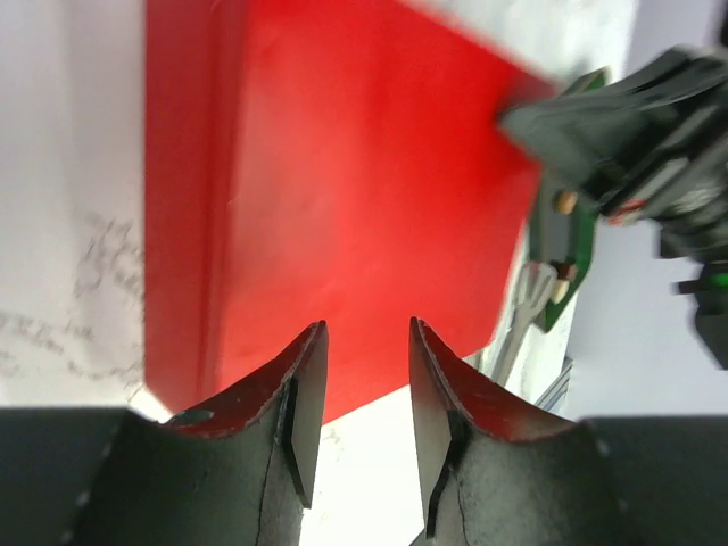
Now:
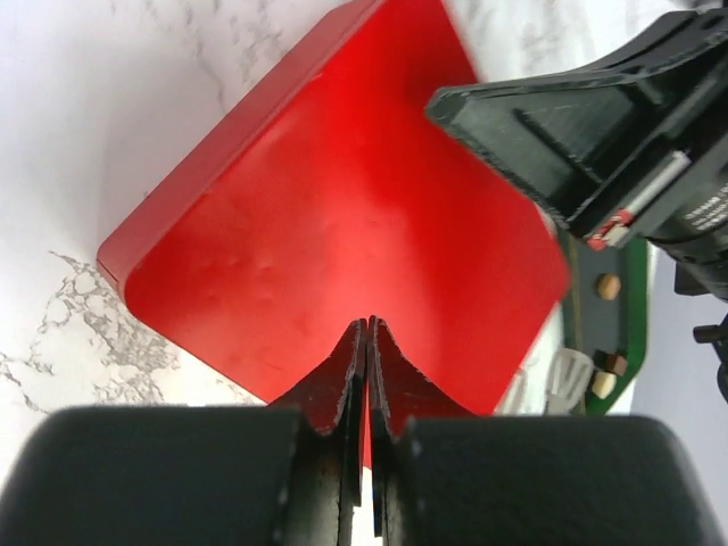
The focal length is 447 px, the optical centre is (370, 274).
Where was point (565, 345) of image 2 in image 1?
[531, 258]
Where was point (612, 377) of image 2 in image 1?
[566, 283]
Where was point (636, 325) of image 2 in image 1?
[584, 236]
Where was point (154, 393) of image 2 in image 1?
hidden
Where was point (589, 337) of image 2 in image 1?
[548, 249]
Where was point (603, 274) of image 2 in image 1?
[561, 191]
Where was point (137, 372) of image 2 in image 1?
hidden
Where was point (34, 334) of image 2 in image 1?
[73, 297]
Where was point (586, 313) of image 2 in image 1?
[547, 227]
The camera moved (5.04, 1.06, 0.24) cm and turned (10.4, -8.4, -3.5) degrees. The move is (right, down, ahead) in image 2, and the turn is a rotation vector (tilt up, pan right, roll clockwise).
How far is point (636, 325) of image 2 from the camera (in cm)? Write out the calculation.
Match in image 1: (584, 236)
Lens distortion: small
Corrected for the turn = (584, 236) rotated by (-10.4, 8.4, 3.5) degrees = (672, 334)
Disparity in x = 672 - 636 = 36 px
Pixels from centre = 672 - 370 = 302 px
Depth = (focal length * move right - pixels from centre * move ahead) / disparity = (447 * 5.04 - 302 * 0.24) / 36 = (2252.88 - 72.48) / 36 = 2180.4 / 36 = 60.6 cm
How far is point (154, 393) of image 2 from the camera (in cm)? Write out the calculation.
Match in image 1: hidden, so can't triangulate
Estimated depth ~ 23.0 cm
